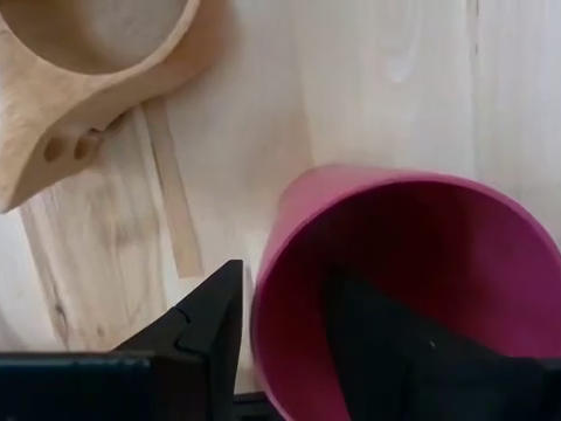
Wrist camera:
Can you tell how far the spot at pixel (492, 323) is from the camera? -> Its depth is about 11.8 centimetres.
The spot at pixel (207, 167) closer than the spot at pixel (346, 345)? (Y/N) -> N
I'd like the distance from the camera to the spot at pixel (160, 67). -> About 14.7 centimetres from the camera.
